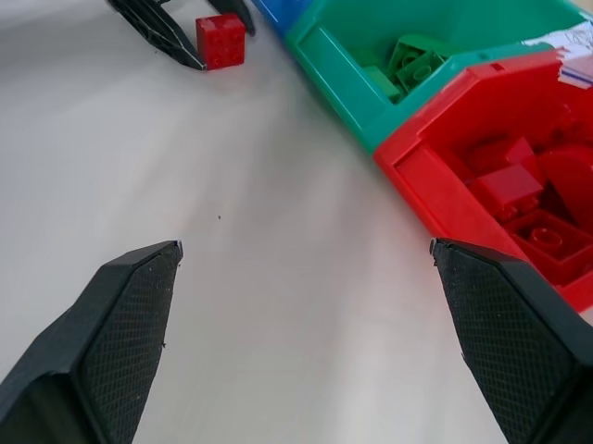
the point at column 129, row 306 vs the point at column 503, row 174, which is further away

point at column 503, row 174

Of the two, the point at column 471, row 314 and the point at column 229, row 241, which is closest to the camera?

point at column 471, row 314

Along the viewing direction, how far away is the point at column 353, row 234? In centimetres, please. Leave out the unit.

21.8

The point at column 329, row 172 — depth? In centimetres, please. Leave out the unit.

23.9

